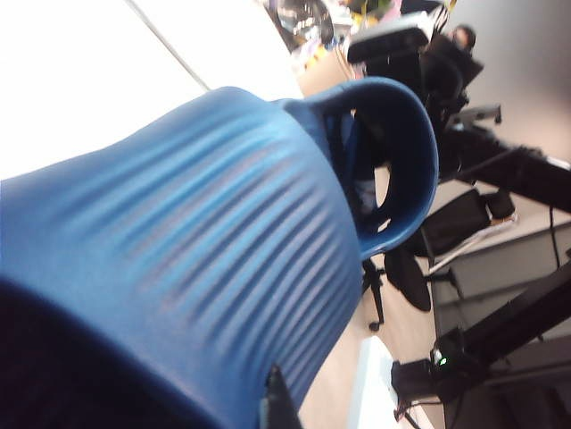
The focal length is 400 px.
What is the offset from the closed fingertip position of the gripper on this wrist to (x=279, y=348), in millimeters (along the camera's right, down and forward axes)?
(6, -4, 10)

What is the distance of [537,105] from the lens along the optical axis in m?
3.623

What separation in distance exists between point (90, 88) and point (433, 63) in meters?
0.331

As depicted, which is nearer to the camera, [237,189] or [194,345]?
[194,345]

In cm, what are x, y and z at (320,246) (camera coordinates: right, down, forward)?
(0.9, 0.9, 12.5)

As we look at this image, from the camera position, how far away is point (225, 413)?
0.077 m

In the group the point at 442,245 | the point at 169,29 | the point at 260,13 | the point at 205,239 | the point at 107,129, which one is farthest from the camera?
the point at 442,245

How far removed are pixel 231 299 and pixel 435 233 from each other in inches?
144.88

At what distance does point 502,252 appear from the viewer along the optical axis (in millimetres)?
4810

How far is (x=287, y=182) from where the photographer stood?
0.392 feet

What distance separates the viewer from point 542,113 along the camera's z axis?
3.637 m

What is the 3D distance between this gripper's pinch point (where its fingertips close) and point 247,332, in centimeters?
1.1

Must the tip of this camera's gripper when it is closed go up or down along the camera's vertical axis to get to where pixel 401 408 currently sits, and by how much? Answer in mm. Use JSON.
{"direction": "down", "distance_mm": 269}

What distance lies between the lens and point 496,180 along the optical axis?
46.9 centimetres

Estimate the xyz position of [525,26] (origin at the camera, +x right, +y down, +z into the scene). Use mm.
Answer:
(1942, -1578, 3387)

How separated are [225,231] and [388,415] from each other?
645 mm

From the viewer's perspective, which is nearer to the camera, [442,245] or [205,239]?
[205,239]

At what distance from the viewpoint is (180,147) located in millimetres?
108

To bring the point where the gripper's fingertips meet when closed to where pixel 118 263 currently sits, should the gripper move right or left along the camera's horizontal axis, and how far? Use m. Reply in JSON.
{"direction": "left", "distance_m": 0.026}

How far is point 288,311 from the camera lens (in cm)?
11.0

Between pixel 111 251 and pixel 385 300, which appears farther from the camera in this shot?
pixel 385 300

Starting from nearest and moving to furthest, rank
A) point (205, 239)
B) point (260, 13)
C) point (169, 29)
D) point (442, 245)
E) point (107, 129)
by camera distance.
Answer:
point (205, 239)
point (107, 129)
point (169, 29)
point (260, 13)
point (442, 245)

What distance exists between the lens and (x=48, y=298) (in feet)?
0.231

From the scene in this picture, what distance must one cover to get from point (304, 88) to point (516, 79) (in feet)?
11.302

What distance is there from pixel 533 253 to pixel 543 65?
2048 mm

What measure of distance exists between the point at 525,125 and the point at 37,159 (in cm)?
420.4

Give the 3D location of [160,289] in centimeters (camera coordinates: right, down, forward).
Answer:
(-2.8, 1.5, 8.4)
